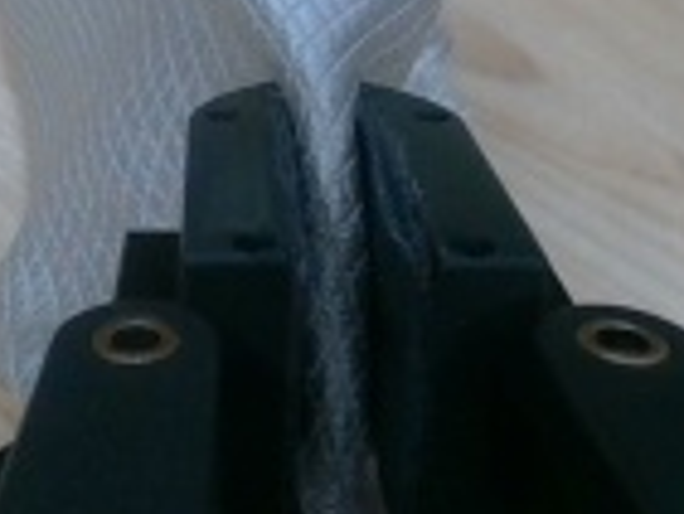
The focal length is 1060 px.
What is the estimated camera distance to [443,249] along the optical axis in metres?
0.080

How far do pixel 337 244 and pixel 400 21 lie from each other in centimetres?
3.7

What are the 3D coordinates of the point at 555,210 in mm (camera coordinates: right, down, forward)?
(38, -9, 196)

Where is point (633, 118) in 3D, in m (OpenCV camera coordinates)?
(0.055, -0.027, 0.208)

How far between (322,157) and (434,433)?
1.20 inches

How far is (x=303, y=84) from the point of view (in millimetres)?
103

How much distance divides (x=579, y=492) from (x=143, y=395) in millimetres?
27

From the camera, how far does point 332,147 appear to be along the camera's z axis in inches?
3.98

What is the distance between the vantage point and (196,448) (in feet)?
0.205

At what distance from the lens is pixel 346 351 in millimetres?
94

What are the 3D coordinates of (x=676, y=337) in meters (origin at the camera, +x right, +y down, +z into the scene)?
(0.022, 0.005, 0.076)

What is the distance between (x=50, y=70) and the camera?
154 millimetres

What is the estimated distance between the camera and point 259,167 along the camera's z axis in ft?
0.291

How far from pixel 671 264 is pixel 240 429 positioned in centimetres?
13.5

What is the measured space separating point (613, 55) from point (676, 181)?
1.11 inches

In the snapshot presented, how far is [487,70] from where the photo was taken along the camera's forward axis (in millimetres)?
205

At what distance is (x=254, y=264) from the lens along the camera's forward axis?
3.03 inches

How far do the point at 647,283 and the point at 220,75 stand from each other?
105mm
